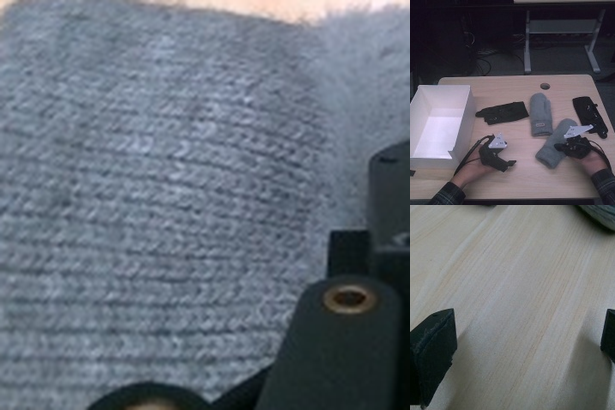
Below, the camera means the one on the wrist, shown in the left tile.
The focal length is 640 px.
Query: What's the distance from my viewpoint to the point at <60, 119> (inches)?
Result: 4.5 in or so.
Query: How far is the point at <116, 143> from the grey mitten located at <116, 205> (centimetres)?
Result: About 1.2 cm.
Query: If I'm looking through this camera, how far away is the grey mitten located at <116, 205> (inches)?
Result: About 4.2 in.
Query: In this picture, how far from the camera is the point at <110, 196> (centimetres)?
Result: I'd say 10.7 cm.
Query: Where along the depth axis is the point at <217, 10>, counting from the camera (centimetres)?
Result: Around 13.8 cm.
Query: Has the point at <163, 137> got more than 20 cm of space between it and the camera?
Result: No
